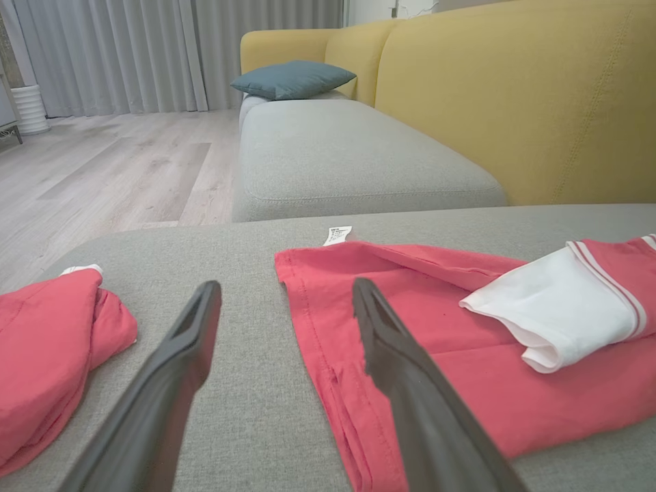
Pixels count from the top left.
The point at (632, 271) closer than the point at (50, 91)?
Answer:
yes
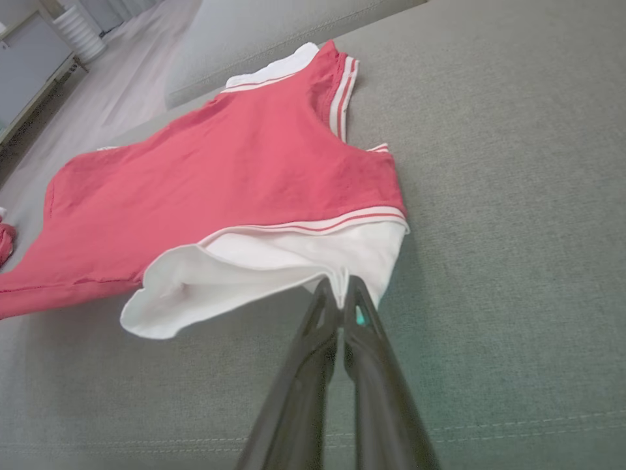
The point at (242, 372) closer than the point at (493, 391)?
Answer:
no
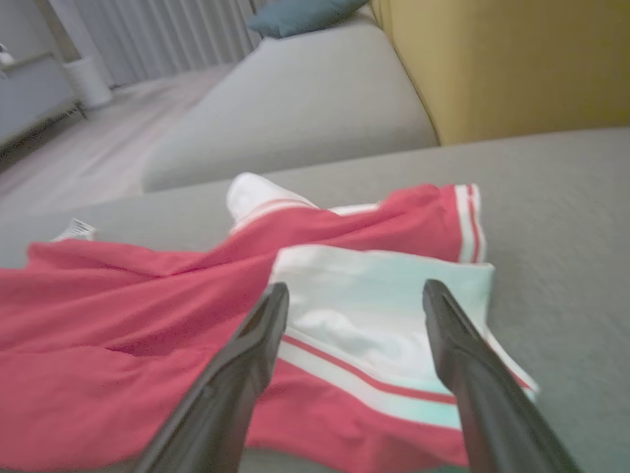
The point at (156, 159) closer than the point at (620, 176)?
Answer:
no
